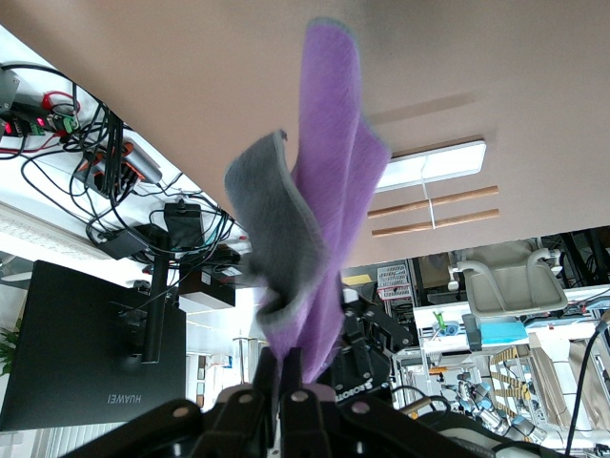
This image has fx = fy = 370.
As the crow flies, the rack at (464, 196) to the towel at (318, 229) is 76.2 cm.
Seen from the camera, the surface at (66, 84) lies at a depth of 51.2 cm.
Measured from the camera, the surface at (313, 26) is 16.9 cm away.
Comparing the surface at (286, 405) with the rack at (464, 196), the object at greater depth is the rack at (464, 196).
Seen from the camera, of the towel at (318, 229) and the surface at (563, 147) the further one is the surface at (563, 147).
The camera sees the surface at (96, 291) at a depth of 85.6 cm.
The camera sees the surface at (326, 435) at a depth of 9.3 cm.
